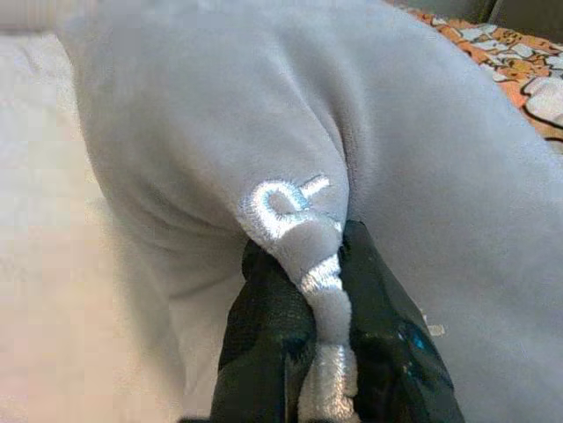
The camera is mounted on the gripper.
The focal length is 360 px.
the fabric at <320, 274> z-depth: 6.4 centimeters
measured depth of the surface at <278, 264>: 6.8 centimeters
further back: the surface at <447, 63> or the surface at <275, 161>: The surface at <447, 63>
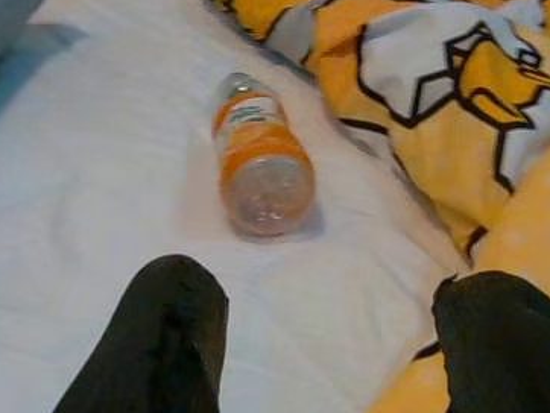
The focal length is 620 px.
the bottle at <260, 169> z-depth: 35.7 centimeters
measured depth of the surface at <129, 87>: 51.3 centimeters
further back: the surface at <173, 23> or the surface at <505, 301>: The surface at <173, 23>
